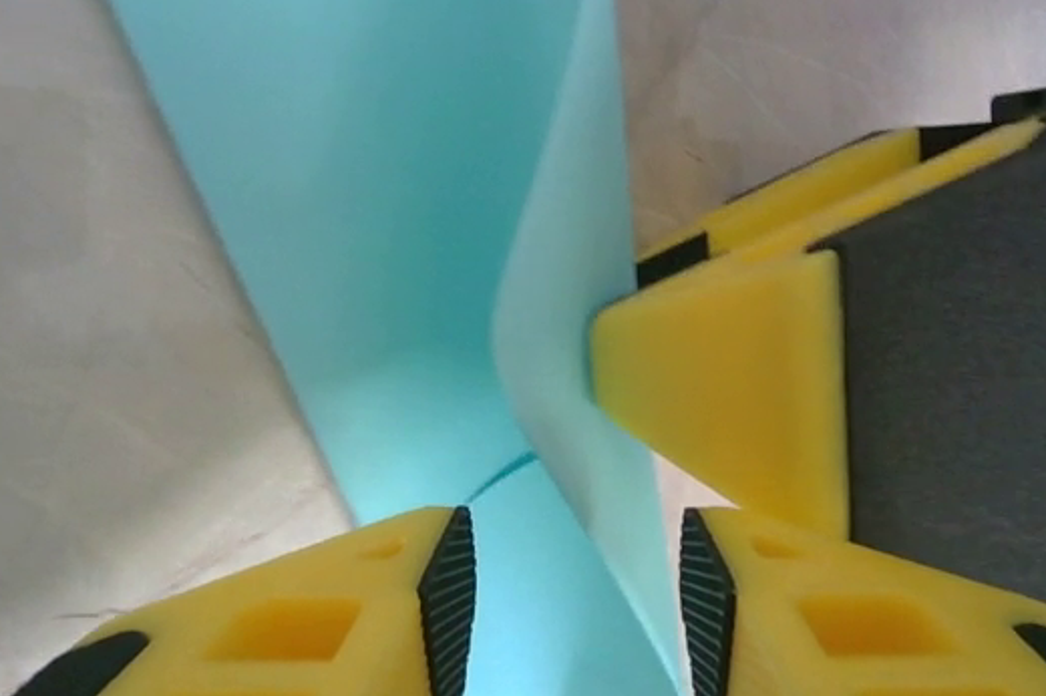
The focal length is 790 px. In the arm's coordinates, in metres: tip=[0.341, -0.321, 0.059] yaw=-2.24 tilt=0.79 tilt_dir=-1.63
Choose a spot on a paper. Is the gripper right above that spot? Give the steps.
Paper: at (365, 13)
Spot straight below the gripper: (418, 469)
Offset right in the picture ≈ -0.009 m
Offset up in the picture ≈ 0.068 m
Picture right, in the arm's axes = (cos(yaw), sin(yaw)) = (cos(-2.24), sin(-2.24)) = (-0.620, -0.784)
Picture up, in the arm's axes = (-sin(yaw), cos(yaw)) = (0.784, -0.620)
Move = offset right · picture right + offset up · picture up = -0.009 · (-0.620, -0.784) + 0.068 · (0.784, -0.620) = (0.059, -0.035) m
Target = tip + move = (0.341, -0.321) + (0.059, -0.035) = (0.400, -0.356) m
Length of the move = √(0.059² + (-0.035)²) = 0.069 m
Lined up (within 0.02 m)? 0.069 ≥ 0.02, so no
